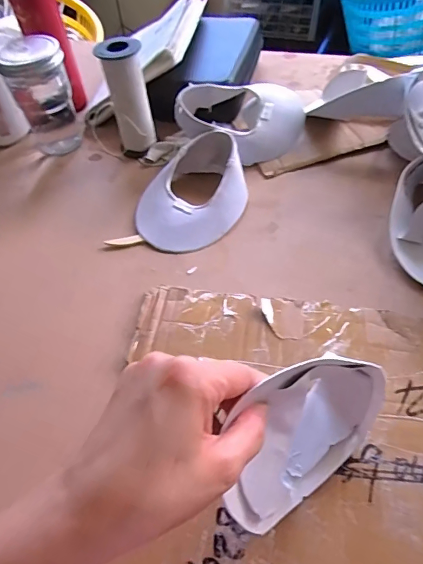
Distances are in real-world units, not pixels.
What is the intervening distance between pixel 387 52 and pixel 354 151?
1.538 meters

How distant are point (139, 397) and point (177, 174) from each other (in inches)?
16.78

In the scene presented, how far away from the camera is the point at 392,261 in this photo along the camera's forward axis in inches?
18.13

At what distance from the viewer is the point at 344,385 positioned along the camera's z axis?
1.115ft

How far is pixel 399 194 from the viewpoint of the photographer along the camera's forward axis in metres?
0.476

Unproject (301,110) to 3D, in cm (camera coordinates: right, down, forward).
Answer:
(12.6, -24.2, 59.4)

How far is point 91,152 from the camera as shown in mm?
628

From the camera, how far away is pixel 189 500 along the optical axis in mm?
181

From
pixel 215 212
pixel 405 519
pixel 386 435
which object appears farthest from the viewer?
pixel 215 212

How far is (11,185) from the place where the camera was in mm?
596

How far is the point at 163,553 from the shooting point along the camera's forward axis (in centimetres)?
30.5

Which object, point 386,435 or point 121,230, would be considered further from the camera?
point 121,230

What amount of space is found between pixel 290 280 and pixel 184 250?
12.7cm

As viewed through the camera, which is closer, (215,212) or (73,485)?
(73,485)

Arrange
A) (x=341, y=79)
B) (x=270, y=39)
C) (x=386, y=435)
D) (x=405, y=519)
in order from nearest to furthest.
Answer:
(x=405, y=519) → (x=386, y=435) → (x=341, y=79) → (x=270, y=39)

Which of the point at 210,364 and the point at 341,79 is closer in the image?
the point at 210,364

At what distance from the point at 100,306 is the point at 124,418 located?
292 mm

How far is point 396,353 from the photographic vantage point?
386 mm

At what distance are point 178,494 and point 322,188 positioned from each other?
444mm

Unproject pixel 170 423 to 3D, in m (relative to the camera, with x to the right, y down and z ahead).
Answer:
(-0.018, 0.062, 0.185)

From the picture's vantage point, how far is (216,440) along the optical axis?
20.4cm

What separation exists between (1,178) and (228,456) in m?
0.563

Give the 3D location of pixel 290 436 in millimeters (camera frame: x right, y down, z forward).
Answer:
(49, 96, 262)
